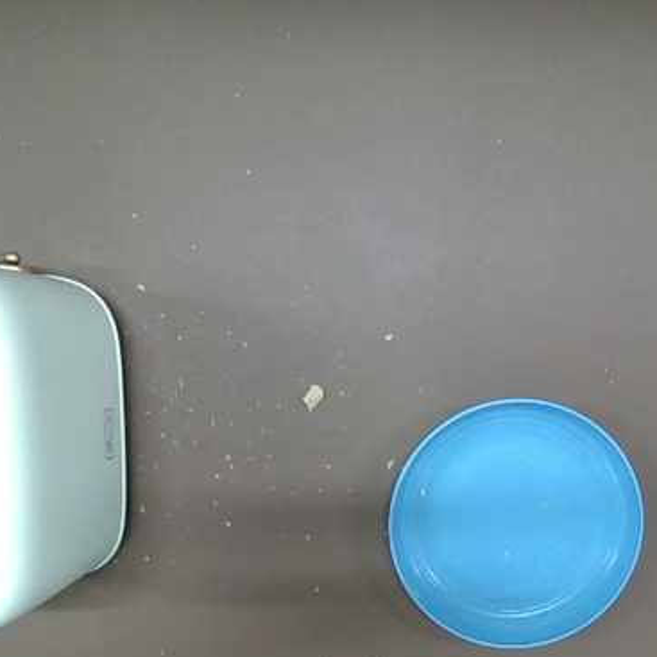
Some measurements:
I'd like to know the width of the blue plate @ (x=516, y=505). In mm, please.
Approx. 197 millimeters
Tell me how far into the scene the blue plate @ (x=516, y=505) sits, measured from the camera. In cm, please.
Approx. 55.3 centimeters
